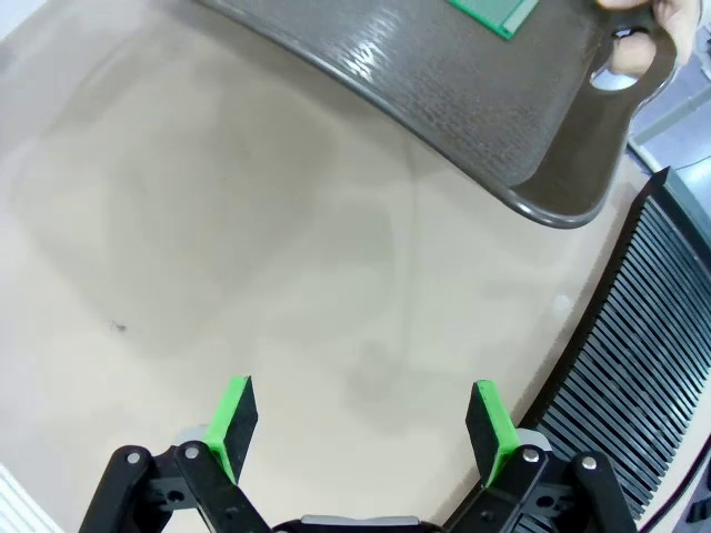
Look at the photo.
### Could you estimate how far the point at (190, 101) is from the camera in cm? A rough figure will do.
28cm

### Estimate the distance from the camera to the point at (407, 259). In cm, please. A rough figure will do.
28cm

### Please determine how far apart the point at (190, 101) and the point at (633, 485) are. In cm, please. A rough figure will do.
51cm

